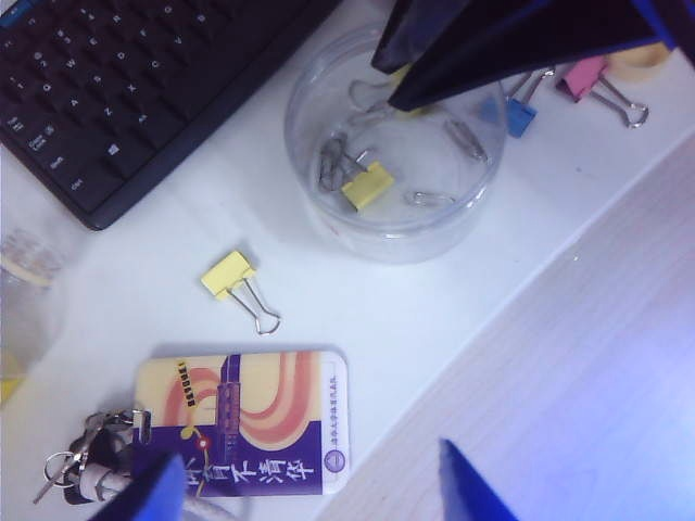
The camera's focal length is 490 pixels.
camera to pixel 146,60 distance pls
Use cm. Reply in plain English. Its depth is about 28.7 cm.
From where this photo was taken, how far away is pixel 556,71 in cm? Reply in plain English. Roughly 27.7 cm from the viewpoint.
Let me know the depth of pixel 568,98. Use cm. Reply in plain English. Close to 27.4 cm.
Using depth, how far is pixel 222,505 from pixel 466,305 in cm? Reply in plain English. Roughly 16.0 cm in a straight line.
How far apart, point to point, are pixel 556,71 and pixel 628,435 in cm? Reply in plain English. I'd say 21.2 cm.
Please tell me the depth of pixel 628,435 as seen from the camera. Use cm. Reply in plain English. 28.6 cm, roughly.
